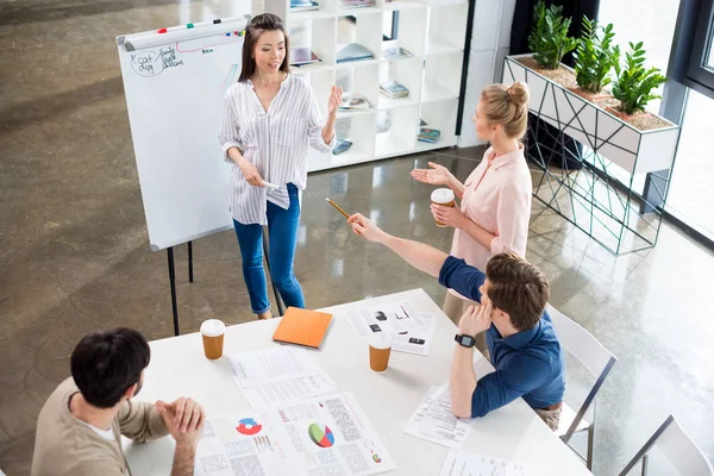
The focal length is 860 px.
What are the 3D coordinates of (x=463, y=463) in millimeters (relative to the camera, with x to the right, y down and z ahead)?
(317, 671, 2549)

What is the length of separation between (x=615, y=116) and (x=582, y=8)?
1016 mm

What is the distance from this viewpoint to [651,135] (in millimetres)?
4824

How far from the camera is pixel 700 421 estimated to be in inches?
156

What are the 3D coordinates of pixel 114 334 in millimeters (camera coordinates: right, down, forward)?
(-633, 253, 2238)

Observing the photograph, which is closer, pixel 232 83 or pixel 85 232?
pixel 232 83

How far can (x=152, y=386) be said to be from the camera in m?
2.76

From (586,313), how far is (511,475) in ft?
7.59

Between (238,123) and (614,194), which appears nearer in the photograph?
(238,123)

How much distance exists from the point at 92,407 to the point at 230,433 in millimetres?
495

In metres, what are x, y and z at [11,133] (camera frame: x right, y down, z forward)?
(-2.52, -0.76, 6.25)

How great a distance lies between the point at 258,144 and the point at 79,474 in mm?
1844

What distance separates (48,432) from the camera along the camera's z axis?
223 cm

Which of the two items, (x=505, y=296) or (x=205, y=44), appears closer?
(x=505, y=296)

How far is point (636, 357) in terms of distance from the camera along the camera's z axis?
435 cm

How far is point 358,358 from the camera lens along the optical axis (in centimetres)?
296

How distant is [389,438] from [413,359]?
1.33 ft

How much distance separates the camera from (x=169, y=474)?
8.00 feet

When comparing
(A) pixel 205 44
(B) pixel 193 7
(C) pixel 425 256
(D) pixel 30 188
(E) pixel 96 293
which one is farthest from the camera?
(B) pixel 193 7

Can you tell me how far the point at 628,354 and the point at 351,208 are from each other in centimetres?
201

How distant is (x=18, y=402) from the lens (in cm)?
383

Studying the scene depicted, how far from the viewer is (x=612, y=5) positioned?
5766mm

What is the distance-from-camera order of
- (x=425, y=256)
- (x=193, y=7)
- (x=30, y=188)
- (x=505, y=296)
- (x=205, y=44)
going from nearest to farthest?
(x=505, y=296), (x=425, y=256), (x=205, y=44), (x=30, y=188), (x=193, y=7)
